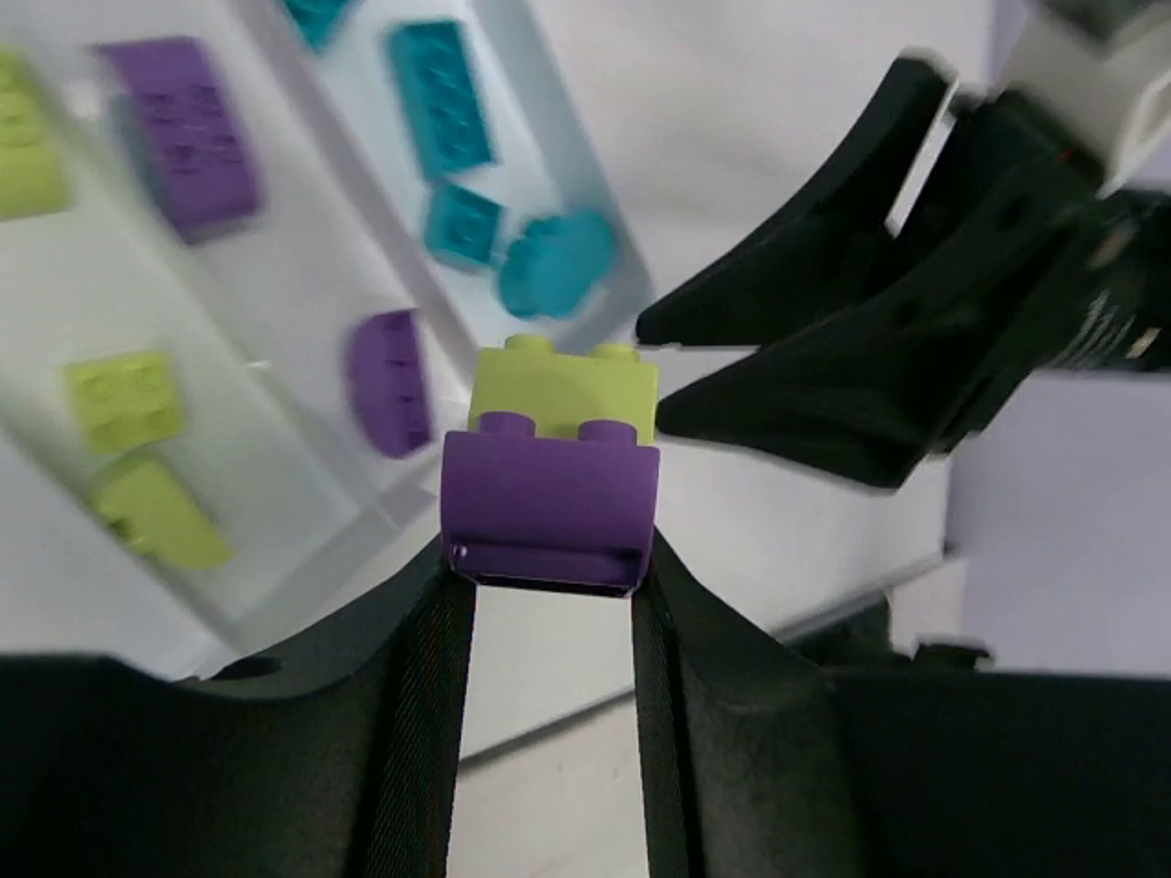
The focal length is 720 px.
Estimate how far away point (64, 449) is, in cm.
26.0
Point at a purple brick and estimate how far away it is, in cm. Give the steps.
Location: (385, 361)
Opposite edges: (377, 316), (397, 457)
Size in pixels = √((397 - 377)² + (457 - 316)²) = 142 px
Physical size ≈ 6.2 cm
Depth = focal length · physical size / size in pixels = 720 · 6.2 / 142 = 31.4 cm
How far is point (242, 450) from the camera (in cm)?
30.1
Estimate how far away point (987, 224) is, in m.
0.165
